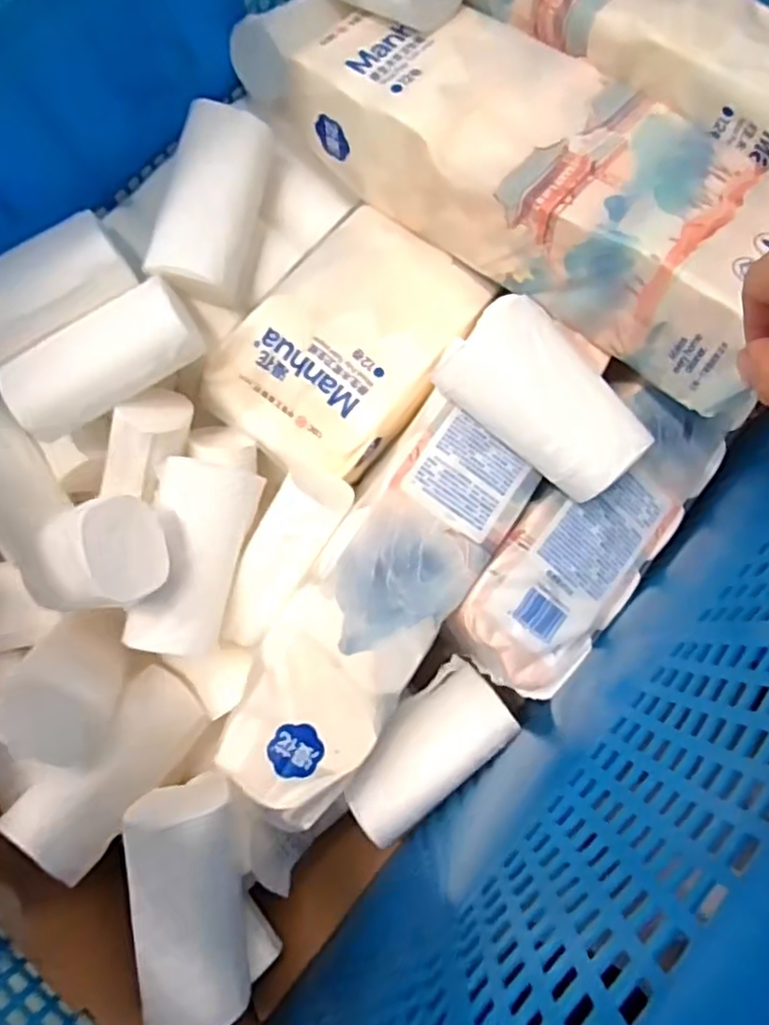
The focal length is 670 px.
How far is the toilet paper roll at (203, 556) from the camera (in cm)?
46.6
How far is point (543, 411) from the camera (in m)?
0.410
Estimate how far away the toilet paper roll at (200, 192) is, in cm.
49.8
